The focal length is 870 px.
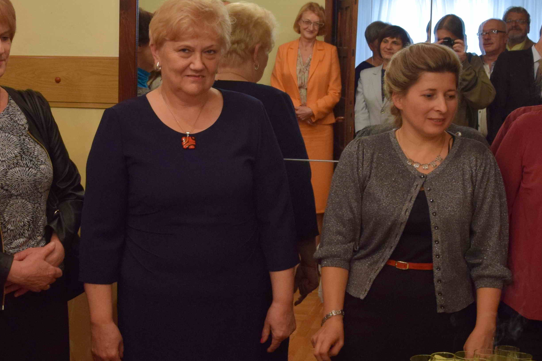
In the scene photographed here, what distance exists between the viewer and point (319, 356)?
227 cm

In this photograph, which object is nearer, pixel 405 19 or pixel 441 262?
pixel 441 262

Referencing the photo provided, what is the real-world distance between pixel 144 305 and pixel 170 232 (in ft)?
0.70

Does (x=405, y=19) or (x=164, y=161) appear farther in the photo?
(x=405, y=19)

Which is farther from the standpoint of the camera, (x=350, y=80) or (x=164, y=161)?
(x=350, y=80)

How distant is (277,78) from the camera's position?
2.93 m

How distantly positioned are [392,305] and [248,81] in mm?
914

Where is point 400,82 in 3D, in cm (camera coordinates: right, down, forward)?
(34, -26, 228)

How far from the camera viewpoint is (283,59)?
2.93 m

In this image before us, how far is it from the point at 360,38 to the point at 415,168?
79 cm

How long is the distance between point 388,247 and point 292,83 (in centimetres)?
87

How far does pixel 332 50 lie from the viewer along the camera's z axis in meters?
2.95

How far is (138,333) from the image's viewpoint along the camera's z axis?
238cm

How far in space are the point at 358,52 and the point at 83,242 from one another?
1.15m

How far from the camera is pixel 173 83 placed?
2307 mm

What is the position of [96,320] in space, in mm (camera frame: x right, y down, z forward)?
(-479, 386, 2386)

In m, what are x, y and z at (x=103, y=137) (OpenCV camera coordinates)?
(-0.45, -0.11, 2.32)

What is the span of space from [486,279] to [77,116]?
1.46 metres

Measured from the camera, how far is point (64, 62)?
289cm

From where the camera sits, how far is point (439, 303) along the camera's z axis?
2237mm

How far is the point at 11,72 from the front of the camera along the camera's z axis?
2920mm
